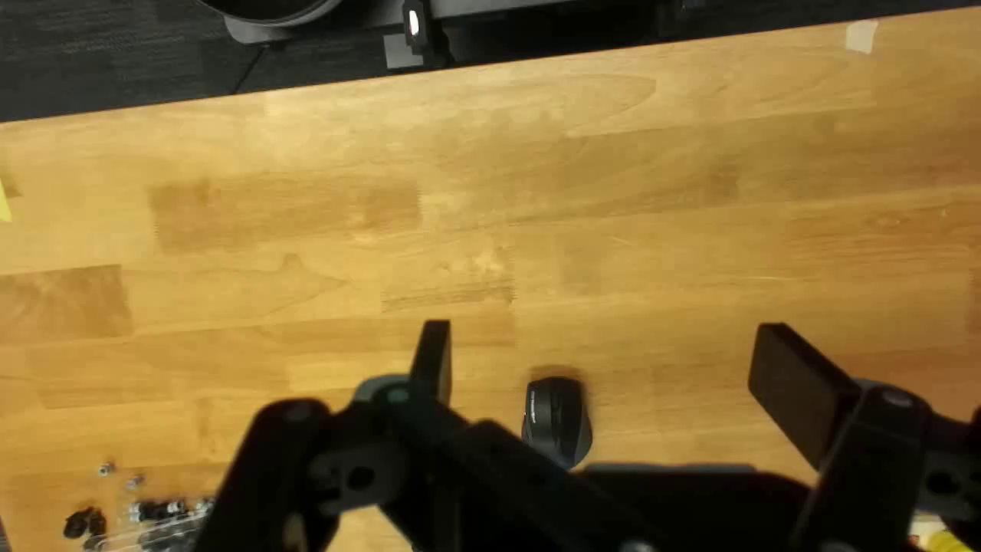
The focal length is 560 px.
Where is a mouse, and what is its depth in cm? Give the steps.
Position in the image: (556, 430)
Edge pixels: (523, 422), (589, 422)
Apparent size = 589 - 523 = 66 px
Real size ≈ 6.6 cm
Distance = focal length × real size / apparent size = 560 × 6.6 / 66 = 56.0 cm
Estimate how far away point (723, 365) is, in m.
0.558
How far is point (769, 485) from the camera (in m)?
0.093
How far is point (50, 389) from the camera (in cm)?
62.4
